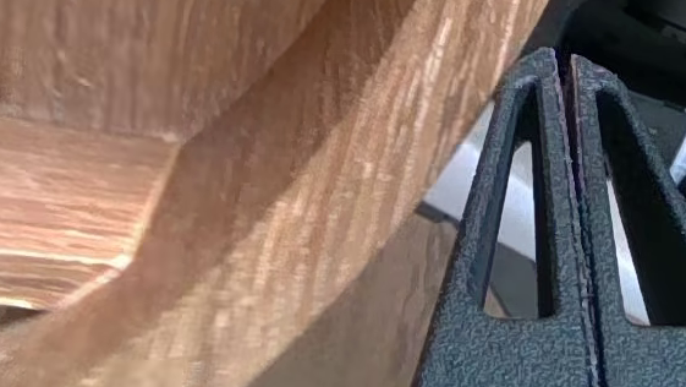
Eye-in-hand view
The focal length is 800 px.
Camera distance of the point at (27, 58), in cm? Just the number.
20.7
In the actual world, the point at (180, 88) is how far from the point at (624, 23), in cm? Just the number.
36.2
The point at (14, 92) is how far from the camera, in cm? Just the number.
21.0
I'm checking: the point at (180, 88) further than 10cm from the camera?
yes
